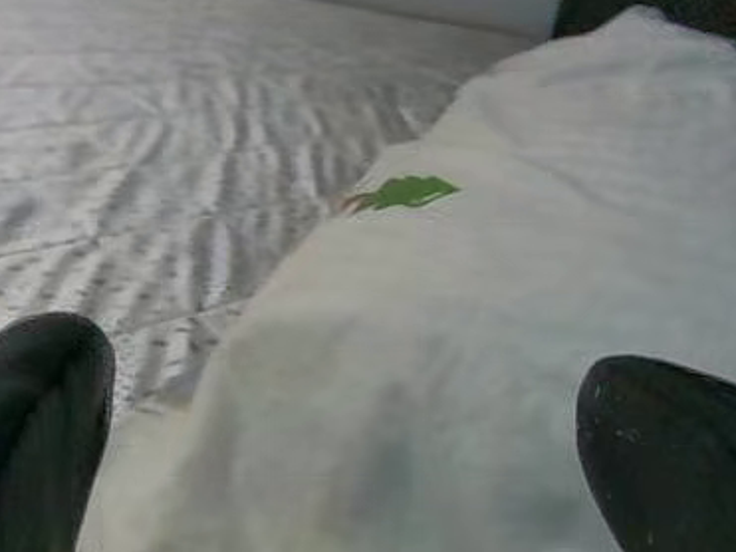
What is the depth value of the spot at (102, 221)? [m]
0.520 meters
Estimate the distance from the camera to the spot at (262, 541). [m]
0.278 meters
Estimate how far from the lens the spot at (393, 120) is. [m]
0.856 meters
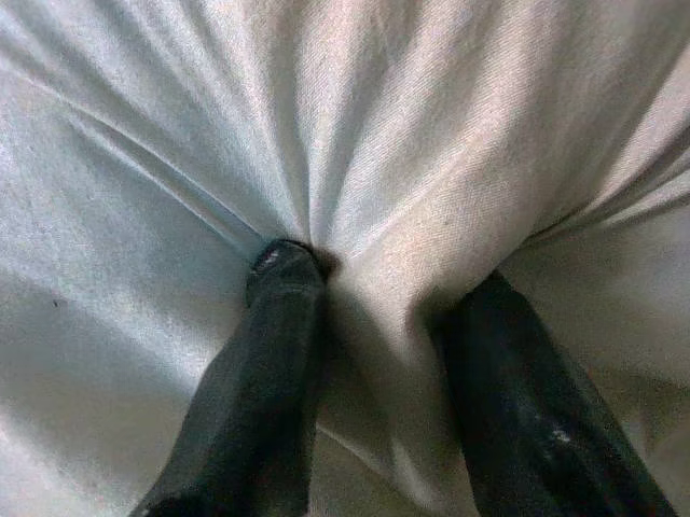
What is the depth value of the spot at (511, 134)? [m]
0.064 meters
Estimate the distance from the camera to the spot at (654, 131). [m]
0.072 meters
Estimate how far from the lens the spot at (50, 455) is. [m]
0.080 meters
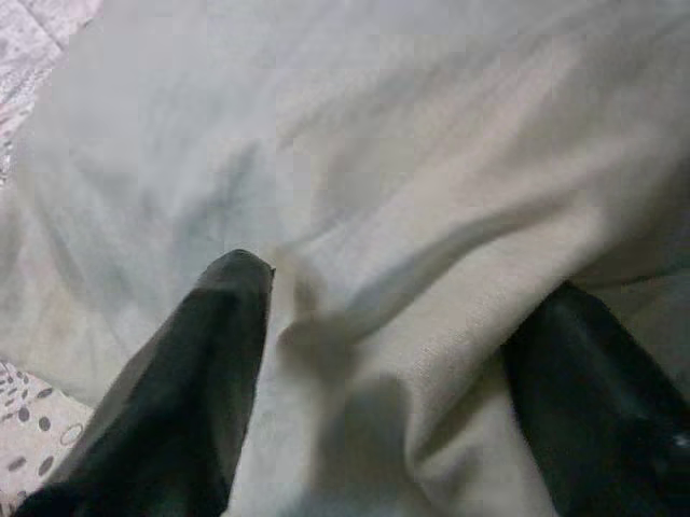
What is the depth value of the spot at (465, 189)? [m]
0.081 meters
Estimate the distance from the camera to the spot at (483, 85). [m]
0.083 meters
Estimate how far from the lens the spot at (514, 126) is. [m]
0.078 meters
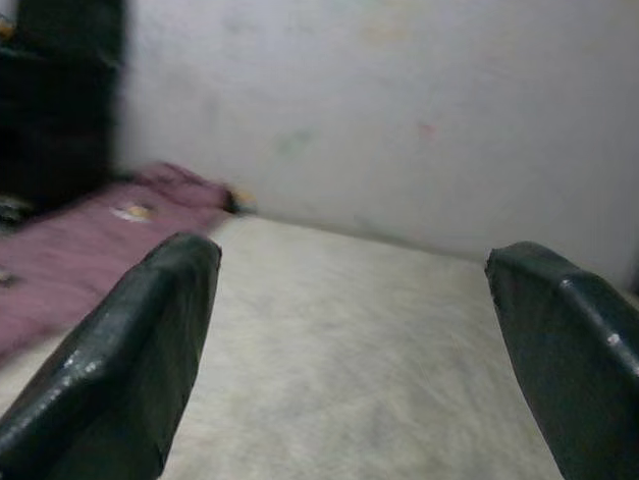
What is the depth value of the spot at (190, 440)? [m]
0.574 meters
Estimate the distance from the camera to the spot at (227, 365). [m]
0.727 meters
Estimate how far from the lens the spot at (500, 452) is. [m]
0.626 meters
